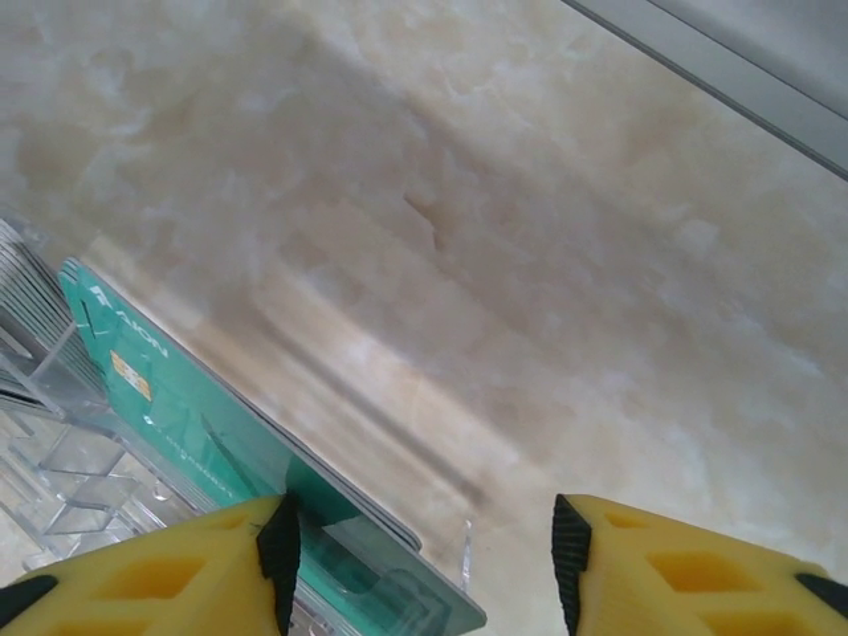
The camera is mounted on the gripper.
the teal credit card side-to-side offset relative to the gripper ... left 4 cm
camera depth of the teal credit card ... 9 cm
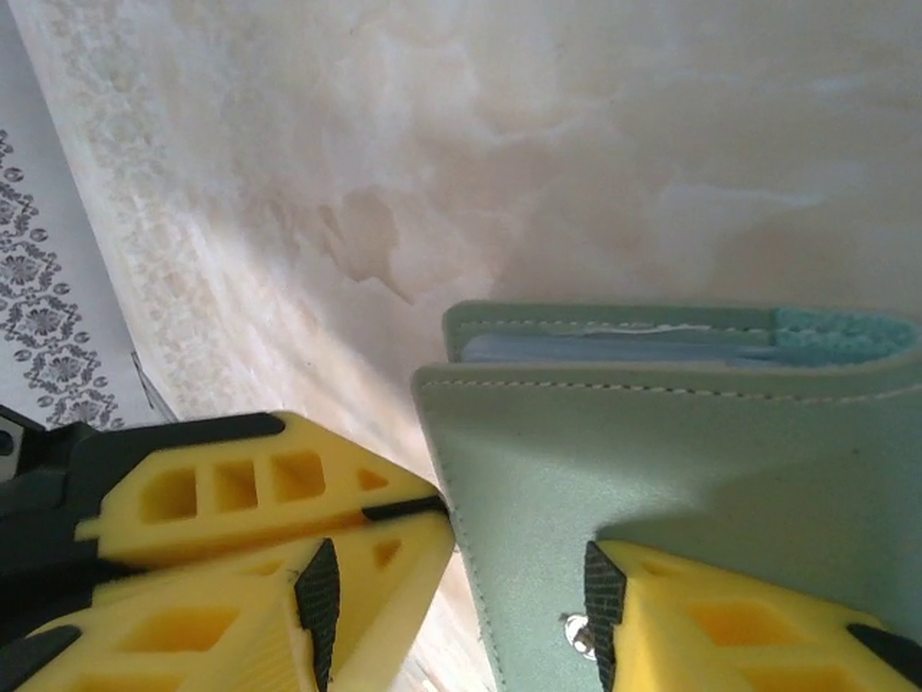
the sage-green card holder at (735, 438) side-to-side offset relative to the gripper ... right 3 cm
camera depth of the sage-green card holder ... 7 cm
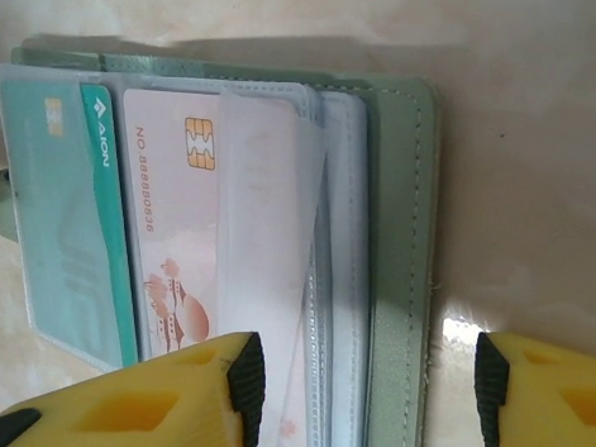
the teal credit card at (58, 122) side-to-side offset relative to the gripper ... left 9 cm
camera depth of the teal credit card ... 14 cm
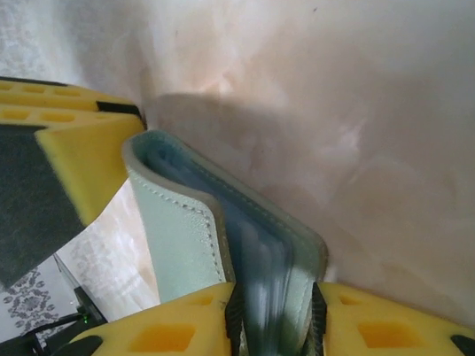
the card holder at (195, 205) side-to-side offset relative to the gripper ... left 2 cm
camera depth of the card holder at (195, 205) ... 9 cm
